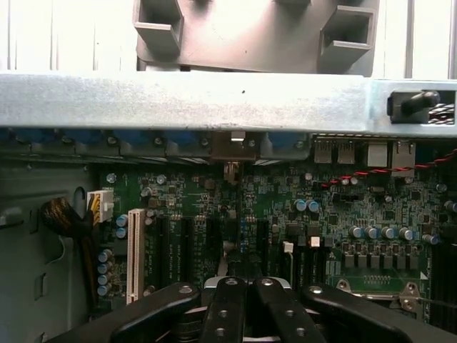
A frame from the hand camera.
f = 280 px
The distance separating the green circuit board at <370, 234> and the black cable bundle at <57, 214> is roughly 22.1 cm.
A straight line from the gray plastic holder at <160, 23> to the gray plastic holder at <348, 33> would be 15.3 cm long.
